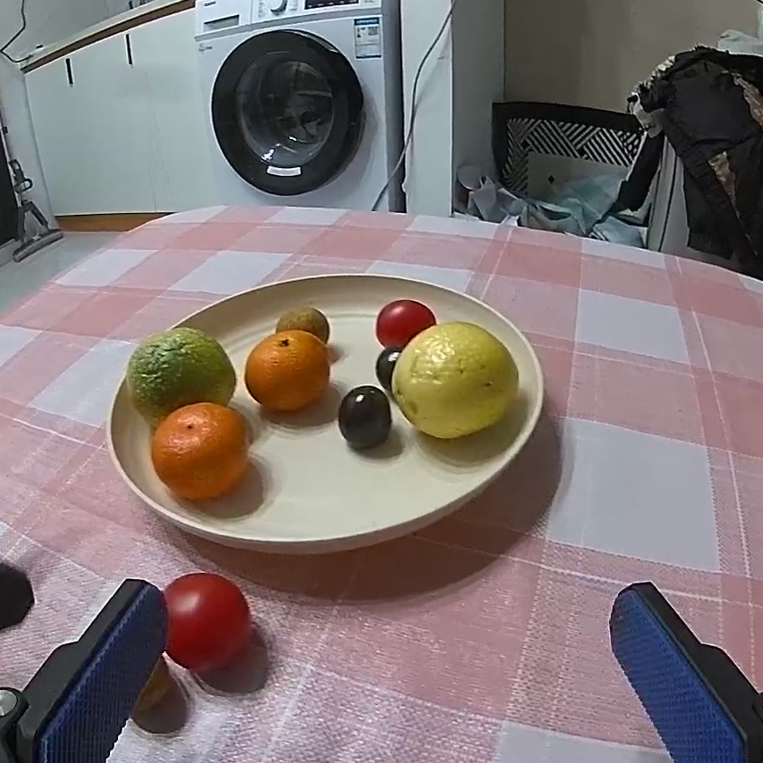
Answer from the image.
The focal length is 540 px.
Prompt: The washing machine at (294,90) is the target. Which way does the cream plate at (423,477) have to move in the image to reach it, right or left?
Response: left

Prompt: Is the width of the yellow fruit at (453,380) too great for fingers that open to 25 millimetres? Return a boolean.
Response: true

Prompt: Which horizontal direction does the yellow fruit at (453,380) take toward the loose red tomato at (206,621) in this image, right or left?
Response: left

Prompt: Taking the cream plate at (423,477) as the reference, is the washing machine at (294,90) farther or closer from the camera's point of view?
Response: farther

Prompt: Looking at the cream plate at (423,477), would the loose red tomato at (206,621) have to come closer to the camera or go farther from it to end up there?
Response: farther

